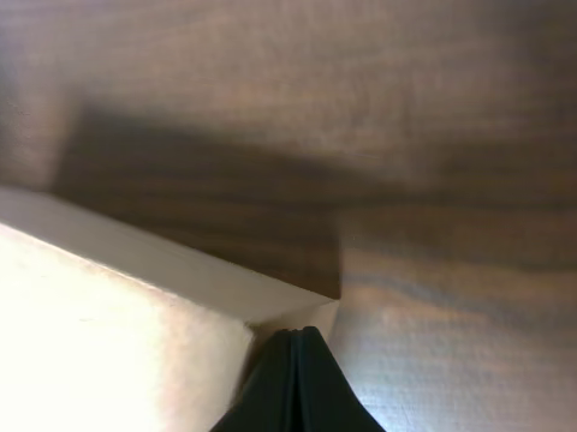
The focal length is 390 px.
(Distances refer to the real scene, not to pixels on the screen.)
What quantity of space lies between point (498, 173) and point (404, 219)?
1.77 inches

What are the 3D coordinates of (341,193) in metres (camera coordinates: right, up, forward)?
(0.026, 0.011, 0.190)

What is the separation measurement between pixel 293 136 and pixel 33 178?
0.592 ft

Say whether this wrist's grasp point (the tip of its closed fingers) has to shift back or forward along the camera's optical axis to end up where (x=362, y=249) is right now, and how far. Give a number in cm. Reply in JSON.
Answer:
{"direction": "forward", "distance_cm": 8.8}

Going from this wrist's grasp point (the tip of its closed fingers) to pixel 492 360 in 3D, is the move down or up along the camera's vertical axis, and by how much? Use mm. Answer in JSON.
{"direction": "down", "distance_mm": 25}

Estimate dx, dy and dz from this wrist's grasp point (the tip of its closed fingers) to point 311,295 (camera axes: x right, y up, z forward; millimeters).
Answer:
(9, -2, 83)

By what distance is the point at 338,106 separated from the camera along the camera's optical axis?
0.652 ft

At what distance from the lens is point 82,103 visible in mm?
257

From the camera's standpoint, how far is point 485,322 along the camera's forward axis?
0.161 m

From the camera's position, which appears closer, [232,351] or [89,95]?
[232,351]

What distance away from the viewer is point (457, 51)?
0.604 ft

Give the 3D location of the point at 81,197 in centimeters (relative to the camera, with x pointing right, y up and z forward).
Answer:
(-12.8, 1.2, 24.3)

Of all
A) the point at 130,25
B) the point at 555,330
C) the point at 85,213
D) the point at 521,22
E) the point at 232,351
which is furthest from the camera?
the point at 130,25

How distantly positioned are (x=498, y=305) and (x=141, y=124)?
214mm

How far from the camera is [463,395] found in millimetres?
159

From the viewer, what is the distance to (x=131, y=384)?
0.326 feet

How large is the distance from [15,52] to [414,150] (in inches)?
11.60

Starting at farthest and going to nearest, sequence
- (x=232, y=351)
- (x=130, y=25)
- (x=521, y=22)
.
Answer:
(x=130, y=25) > (x=521, y=22) > (x=232, y=351)

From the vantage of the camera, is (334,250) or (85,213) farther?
(85,213)

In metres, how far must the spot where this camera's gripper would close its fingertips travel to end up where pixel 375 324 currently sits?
0.089

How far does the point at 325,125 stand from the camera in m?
0.199

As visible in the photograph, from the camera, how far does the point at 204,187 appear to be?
216 millimetres

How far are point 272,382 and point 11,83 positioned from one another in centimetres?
31.7

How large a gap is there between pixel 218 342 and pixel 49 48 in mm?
281

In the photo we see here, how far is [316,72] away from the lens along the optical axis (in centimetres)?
20.6

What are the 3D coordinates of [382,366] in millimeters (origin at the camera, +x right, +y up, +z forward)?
(42, -66, 171)

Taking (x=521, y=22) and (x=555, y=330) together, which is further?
(x=521, y=22)
